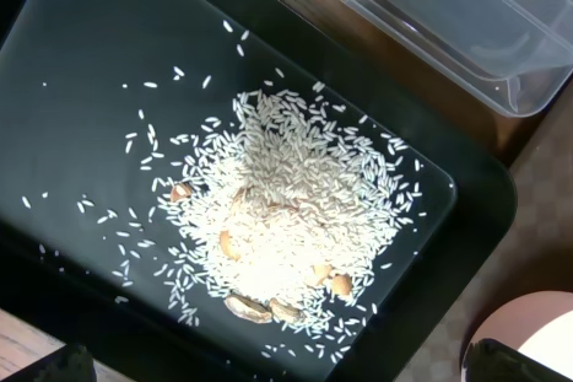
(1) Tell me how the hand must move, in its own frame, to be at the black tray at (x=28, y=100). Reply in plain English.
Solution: 0.129 meters left, 0.039 meters up and 0.140 meters forward from the fingertips.
